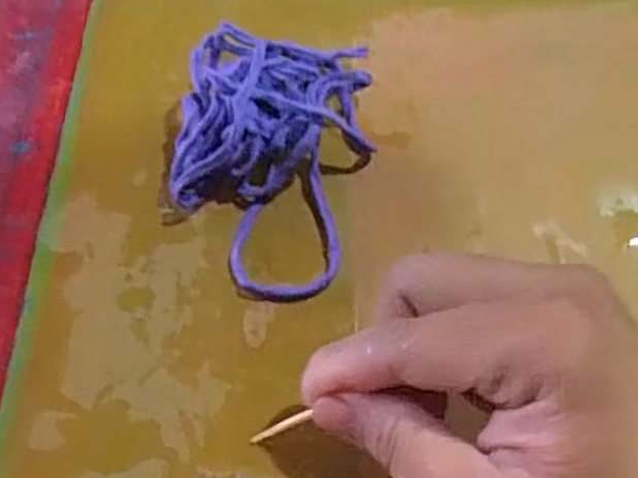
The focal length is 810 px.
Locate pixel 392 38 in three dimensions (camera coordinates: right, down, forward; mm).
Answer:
(28, -77, 314)

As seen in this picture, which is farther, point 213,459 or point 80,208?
point 80,208

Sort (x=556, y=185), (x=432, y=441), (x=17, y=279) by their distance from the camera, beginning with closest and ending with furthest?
1. (x=432, y=441)
2. (x=17, y=279)
3. (x=556, y=185)

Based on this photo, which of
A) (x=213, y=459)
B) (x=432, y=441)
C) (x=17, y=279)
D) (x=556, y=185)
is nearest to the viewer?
(x=432, y=441)

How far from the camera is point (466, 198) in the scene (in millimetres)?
280

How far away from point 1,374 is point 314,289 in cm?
9.9

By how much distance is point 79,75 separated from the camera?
30.2 centimetres

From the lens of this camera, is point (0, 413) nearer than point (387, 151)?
Yes

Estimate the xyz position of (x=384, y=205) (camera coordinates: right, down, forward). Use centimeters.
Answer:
(2.2, -1.1, 27.7)

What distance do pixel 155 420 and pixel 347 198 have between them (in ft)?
0.324

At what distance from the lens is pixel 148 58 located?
0.304m

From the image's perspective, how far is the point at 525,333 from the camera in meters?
0.185

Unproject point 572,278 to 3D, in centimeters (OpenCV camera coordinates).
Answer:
(6.0, 1.0, 19.6)

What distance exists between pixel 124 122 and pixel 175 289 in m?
0.071

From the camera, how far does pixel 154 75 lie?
301mm

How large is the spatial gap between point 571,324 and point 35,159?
0.191 meters

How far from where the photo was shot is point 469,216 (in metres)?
0.276

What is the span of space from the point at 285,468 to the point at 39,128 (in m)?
0.152

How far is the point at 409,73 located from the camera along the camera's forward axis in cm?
30.6

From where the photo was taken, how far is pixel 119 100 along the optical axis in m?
0.295

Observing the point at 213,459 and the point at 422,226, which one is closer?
the point at 213,459

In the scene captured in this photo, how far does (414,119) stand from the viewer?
296 mm

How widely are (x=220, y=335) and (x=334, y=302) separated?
3.7 cm
